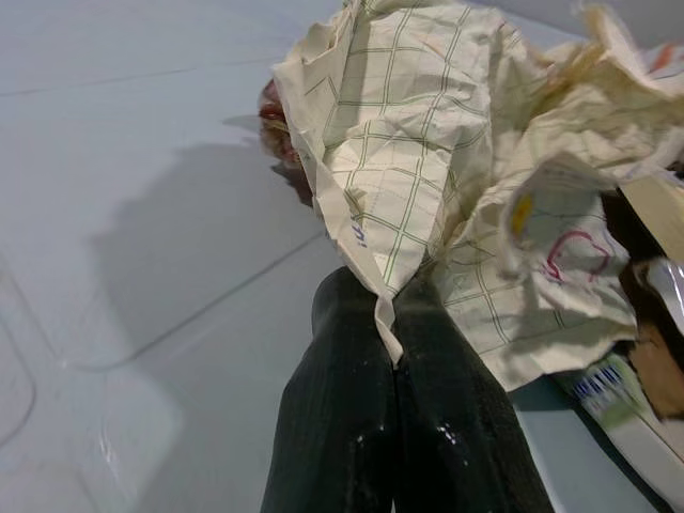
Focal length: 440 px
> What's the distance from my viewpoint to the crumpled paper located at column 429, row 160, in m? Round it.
Roughly 0.11 meters.
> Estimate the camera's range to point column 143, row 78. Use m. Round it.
Roughly 0.19 meters.
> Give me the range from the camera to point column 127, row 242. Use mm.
Roughly 124 millimeters.
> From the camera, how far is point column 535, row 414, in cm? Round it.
Roughly 11 centimeters.
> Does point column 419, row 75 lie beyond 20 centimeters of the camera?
No.
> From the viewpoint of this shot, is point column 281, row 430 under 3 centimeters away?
No.
